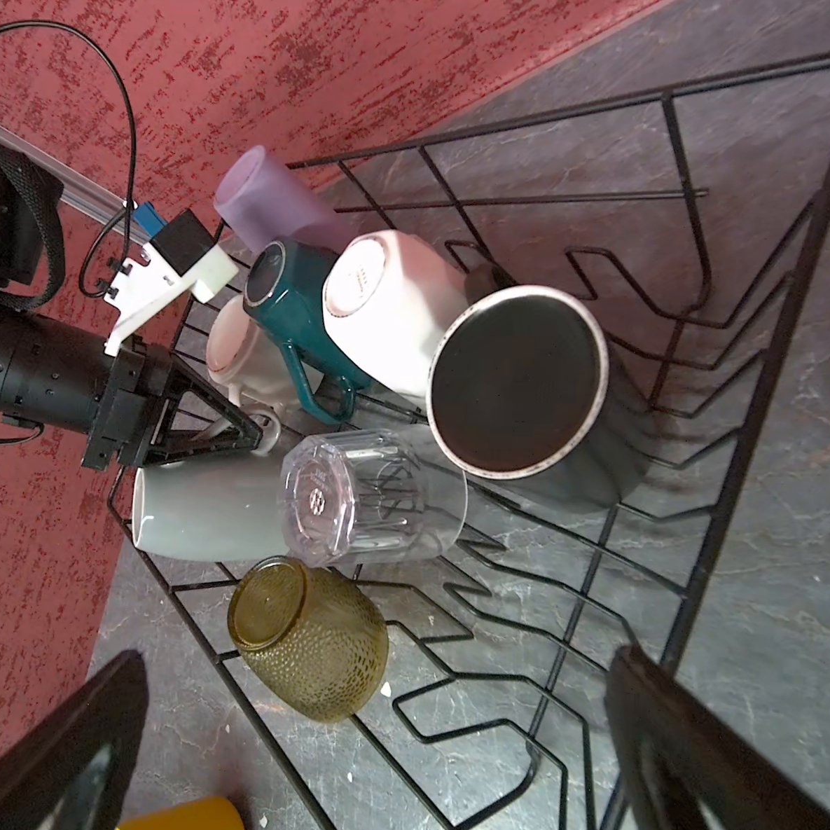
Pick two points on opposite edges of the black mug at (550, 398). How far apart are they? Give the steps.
Real size ≈ 7.3 cm
Edge pixels: (451, 459), (616, 359)
Size in the image = √((616 - 451)² + (459 - 359)²) = 193 px
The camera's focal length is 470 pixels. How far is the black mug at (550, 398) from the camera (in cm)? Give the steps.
Depth = focal length · real size / size in the image = 470 · 7.3 / 193 = 17.8 cm
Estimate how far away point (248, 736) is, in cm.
41.4
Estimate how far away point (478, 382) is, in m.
0.209
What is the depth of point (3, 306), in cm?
25.6
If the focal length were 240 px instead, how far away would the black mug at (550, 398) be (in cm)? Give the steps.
Depth = focal length · real size / size in the image = 240 · 7.3 / 193 = 9.1 cm
